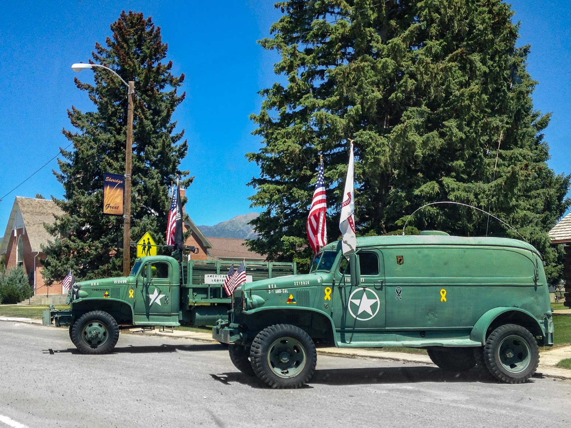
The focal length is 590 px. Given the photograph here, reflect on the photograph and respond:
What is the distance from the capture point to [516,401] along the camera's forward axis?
8.37m

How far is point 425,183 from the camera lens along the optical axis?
21.3 metres

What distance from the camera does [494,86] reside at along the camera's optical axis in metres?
22.8

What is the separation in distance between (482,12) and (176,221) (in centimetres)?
1382

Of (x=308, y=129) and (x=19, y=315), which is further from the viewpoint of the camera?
(x=19, y=315)

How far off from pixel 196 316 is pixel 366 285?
7260mm

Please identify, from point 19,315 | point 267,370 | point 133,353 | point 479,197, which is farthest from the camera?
point 19,315

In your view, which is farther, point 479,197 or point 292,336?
point 479,197

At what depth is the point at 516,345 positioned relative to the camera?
33.2ft

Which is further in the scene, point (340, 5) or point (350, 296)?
point (340, 5)

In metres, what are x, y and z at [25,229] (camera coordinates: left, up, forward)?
(19.81, -1.15, 45.19)

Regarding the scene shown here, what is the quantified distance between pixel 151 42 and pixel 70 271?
12.3 meters

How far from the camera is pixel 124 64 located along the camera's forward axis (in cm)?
2914

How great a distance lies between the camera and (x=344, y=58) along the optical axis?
23.4 meters

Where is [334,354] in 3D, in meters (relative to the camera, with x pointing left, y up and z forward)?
(-1.19, -3.42, 14.40)

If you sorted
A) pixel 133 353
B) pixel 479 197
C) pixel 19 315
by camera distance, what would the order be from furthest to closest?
pixel 19 315 > pixel 479 197 > pixel 133 353

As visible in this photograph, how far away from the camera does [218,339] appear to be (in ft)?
32.4

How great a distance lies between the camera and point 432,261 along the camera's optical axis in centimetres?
1012

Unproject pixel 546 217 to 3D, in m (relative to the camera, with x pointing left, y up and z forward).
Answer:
(-16.93, -0.20, 38.41)

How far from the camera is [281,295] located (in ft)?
31.4

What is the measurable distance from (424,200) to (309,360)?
13.2 m

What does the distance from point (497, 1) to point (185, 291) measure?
1674 cm

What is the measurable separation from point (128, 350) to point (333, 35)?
45.3ft
